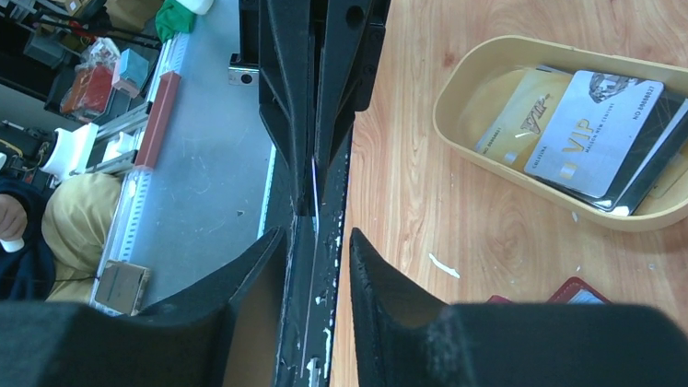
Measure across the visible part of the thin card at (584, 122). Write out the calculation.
Physical span ≈ 5.4 cm
Edge pixels: (557, 108), (630, 147)
Apparent span = √((630 − 557)² + (147 − 108)²) = 83 px
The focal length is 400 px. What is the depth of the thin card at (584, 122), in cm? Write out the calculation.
Depth = focal length × physical span ÷ apparent span = 400 × 5.4 ÷ 83 = 26.0 cm
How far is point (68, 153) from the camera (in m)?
0.928
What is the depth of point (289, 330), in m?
0.420
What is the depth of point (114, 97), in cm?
322.5
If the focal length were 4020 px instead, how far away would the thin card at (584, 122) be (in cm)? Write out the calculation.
Depth = focal length × physical span ÷ apparent span = 4020 × 5.4 ÷ 83 = 261.5 cm
